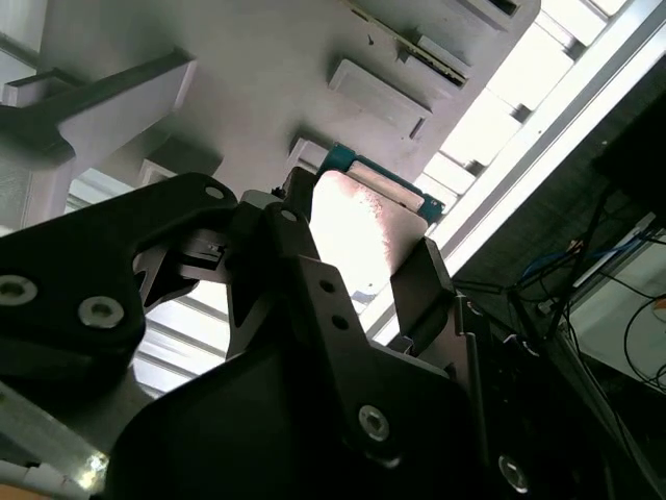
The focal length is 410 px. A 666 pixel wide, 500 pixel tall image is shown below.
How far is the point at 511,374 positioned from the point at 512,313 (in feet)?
4.363

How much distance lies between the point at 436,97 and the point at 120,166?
0.195 meters

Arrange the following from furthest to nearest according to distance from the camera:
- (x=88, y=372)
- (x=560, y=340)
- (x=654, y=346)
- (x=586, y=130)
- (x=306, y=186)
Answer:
(x=654, y=346) > (x=560, y=340) > (x=586, y=130) > (x=306, y=186) > (x=88, y=372)

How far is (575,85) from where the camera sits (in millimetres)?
227

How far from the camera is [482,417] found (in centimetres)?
7.7

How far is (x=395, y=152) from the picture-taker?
243 millimetres

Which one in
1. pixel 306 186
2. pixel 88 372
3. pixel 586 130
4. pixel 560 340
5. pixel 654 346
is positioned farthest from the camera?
pixel 654 346

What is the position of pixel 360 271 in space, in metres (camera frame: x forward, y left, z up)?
(0.155, -0.011, -0.009)

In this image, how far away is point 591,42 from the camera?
21.5cm

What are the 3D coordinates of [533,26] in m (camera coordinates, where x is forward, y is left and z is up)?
(0.212, -0.105, 0.114)

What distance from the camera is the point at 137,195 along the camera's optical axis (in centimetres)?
9.5

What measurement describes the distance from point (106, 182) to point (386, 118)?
185mm

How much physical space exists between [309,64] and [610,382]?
1.713m

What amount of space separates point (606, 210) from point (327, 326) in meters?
1.347

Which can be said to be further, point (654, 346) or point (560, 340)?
point (654, 346)

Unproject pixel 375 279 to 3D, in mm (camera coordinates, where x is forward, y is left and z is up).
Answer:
(158, -17, -13)

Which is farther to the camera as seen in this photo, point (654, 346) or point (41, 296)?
point (654, 346)

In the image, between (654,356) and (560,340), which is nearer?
(560,340)

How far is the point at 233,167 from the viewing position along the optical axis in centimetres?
25.3

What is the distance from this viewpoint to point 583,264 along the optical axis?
1.043 m

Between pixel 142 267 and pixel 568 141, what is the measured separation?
24.7cm

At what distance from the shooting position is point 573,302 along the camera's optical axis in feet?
3.889

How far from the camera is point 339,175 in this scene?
0.139 metres
